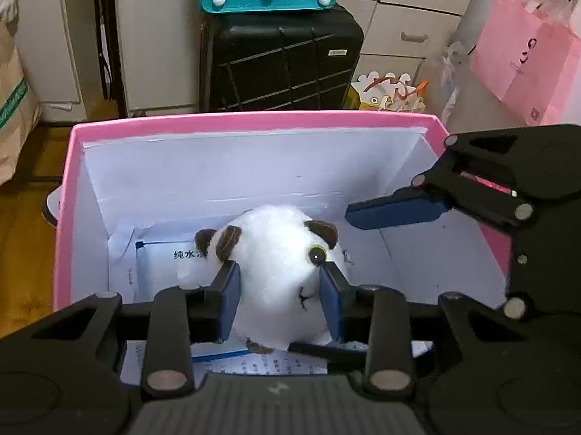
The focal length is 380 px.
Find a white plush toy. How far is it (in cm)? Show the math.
Position in the image: (277, 247)
Endpoints: (255, 209), (306, 339)
Apparent size = sqrt((306 - 255)^2 + (339 - 209)^2) = 140 px
True size: about 6.4 cm
Depth = focal length * true size / apparent size = 380 * 6.4 / 140 = 17.4 cm
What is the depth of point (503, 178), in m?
0.14
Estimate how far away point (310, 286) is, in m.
0.15
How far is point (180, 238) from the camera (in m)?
0.24
